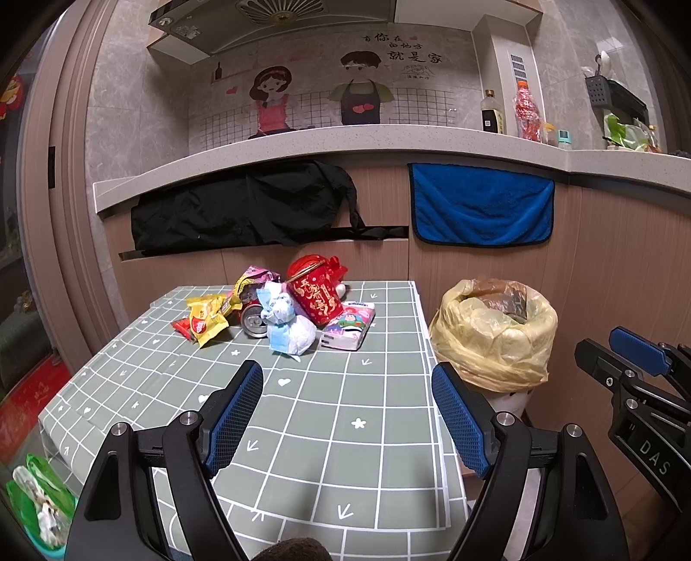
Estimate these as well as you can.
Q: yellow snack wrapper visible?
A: Yep.
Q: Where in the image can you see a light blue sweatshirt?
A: This photo doesn't show any light blue sweatshirt.
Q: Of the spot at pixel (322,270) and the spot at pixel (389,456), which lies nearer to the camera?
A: The spot at pixel (389,456).
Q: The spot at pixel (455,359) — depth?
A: 16.1 inches.
